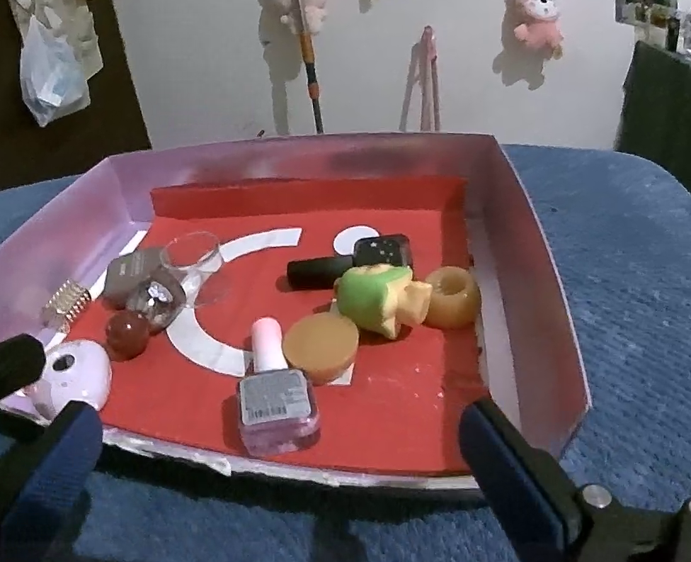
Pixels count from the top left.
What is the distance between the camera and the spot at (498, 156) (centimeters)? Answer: Approximately 26.2 cm.
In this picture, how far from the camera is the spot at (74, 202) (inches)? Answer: Approximately 11.4 in.
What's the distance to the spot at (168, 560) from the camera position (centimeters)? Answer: Approximately 14.1 cm.
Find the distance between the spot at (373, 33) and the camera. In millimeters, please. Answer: Approximately 1236 mm.
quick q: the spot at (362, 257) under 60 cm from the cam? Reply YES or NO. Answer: YES.
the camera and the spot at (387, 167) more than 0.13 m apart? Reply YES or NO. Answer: YES.
